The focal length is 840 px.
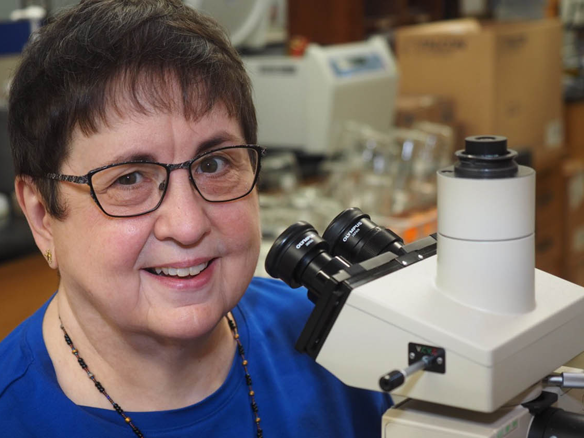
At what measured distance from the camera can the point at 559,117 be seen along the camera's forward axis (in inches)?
157

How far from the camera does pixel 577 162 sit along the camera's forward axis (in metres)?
4.23

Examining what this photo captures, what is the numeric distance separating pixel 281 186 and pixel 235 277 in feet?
5.28

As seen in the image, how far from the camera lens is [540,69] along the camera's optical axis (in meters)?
3.74

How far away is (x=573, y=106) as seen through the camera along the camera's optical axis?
422 cm

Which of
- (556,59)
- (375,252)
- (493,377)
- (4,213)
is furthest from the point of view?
(556,59)

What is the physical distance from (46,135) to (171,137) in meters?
0.16

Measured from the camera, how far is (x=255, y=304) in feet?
4.16

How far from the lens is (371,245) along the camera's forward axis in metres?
0.95

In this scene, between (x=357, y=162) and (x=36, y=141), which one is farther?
(x=357, y=162)

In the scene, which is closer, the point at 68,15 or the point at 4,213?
the point at 68,15

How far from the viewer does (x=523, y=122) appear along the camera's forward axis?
366 cm

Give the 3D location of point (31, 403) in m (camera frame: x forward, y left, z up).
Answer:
(1.03, 0.32, -0.23)

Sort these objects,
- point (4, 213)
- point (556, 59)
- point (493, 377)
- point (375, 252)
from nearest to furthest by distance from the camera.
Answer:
1. point (493, 377)
2. point (375, 252)
3. point (4, 213)
4. point (556, 59)

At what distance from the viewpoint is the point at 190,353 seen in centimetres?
109

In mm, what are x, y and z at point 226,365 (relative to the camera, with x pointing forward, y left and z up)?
(1146, 89, -200)

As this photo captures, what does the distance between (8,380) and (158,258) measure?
27 centimetres

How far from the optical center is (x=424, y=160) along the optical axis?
2849 millimetres

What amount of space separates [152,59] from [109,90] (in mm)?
64

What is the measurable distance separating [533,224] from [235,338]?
53 cm

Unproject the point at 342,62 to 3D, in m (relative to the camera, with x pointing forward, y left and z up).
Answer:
(2.88, -0.17, 0.54)

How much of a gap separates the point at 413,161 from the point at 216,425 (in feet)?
6.08

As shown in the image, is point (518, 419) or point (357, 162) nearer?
point (518, 419)
